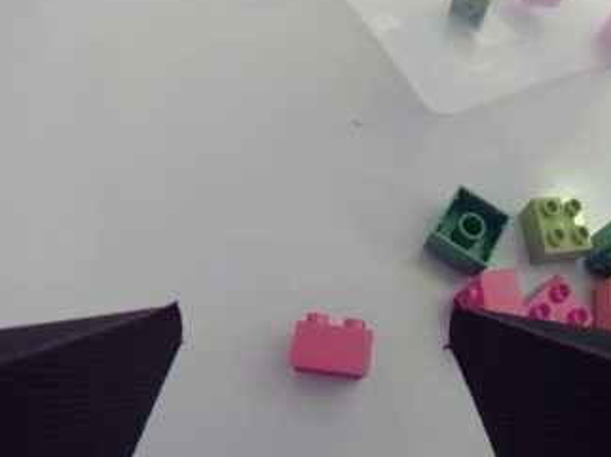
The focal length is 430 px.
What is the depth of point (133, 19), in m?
0.301
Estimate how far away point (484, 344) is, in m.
0.089
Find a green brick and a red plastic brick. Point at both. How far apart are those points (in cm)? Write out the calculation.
Green brick: pixel (469, 228), depth ≈ 20.5 cm
Red plastic brick: pixel (329, 349), depth ≈ 16.3 cm
Gap in the image plane ≈ 8.5 cm
Depth gap = 20.5 - 16.3 = 4.2 cm
Distance = sqrt(gap in the image plane^2 + depth gap^2) = sqrt(8.5^2 + 4.2^2) = 9.5 cm
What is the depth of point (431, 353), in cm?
19.1
